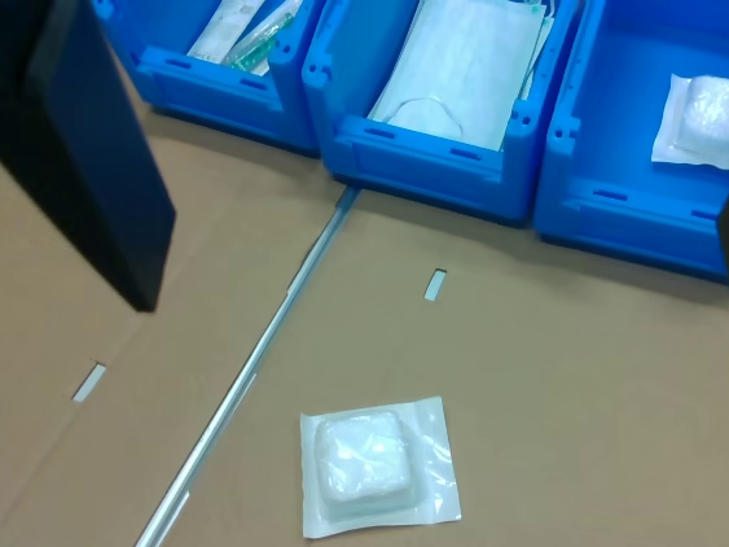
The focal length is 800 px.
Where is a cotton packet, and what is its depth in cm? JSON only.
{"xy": [378, 469], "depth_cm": 42.6}
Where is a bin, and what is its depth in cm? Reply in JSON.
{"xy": [464, 178], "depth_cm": 52.7}
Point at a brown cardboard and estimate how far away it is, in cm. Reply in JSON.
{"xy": [640, 433], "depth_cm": 47.0}
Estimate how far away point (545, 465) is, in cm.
45.7
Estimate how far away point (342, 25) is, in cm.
50.5
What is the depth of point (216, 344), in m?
0.503
